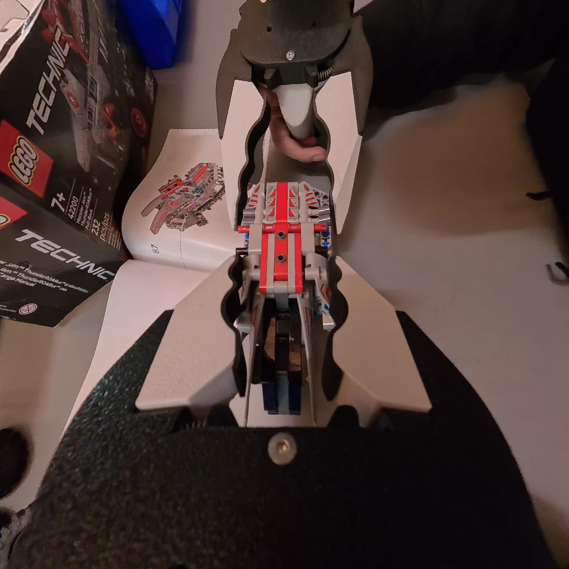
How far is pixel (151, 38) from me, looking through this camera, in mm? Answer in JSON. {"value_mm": 292}
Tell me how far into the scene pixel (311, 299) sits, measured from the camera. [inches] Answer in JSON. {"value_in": 6}
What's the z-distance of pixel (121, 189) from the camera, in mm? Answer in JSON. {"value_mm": 233}
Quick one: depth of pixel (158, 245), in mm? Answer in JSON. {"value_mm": 225}
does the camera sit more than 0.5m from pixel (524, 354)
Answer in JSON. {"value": false}
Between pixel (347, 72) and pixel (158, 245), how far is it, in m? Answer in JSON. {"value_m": 0.20}
